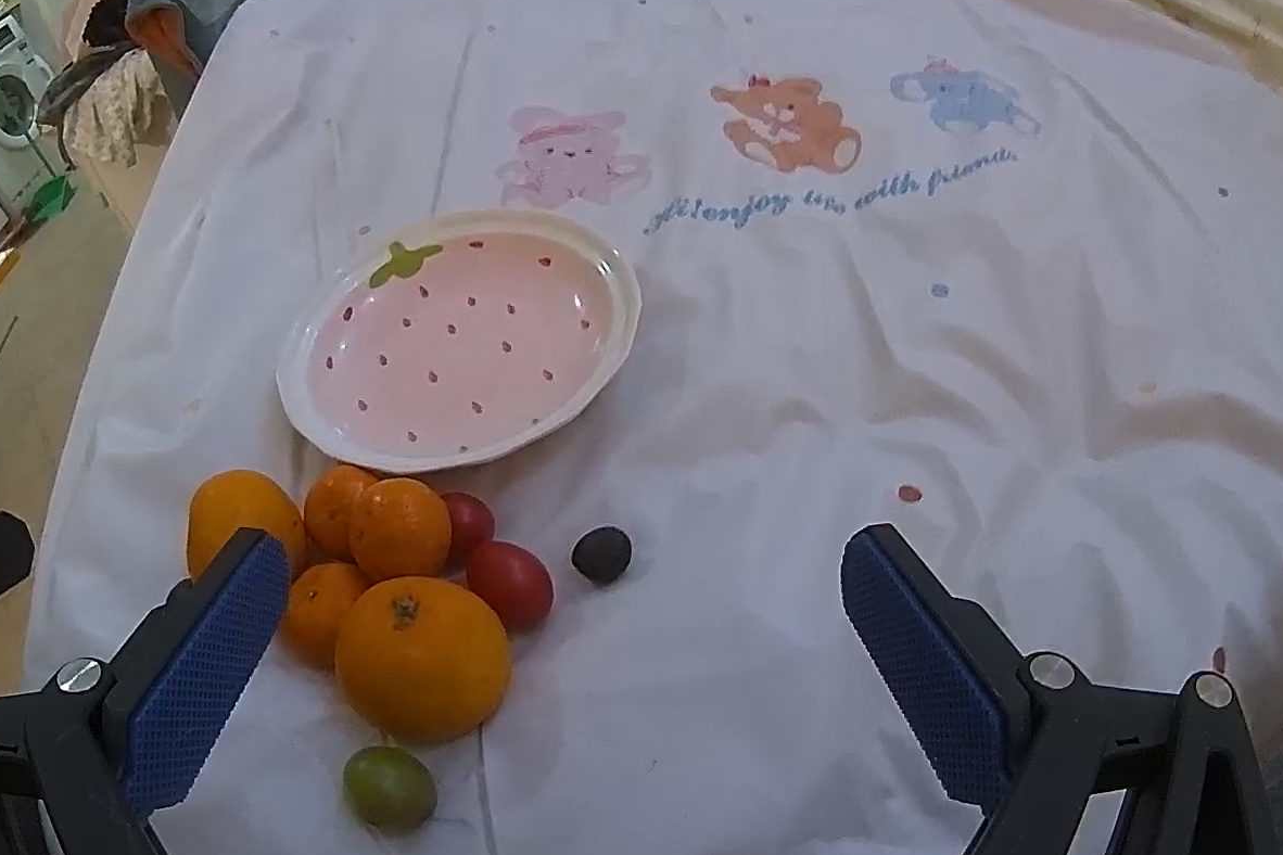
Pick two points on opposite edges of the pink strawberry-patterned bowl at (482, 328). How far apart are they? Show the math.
True size: about 19.7 cm
Opposite edges: (283, 405), (634, 277)
Size in pixels = sqrt((634 - 283)^2 + (405 - 277)^2) = 374 px
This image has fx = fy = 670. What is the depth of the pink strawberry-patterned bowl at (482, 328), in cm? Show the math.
Distance from the camera = focal length * true size / size in pixels = 670 * 19.7 / 374 = 35.3 cm
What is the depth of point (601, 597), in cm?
24.6
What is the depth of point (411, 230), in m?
0.416
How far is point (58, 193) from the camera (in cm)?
201.0
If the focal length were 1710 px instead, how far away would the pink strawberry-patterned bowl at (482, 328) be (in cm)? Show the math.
Distance from the camera = focal length * true size / size in pixels = 1710 * 19.7 / 374 = 90.1 cm
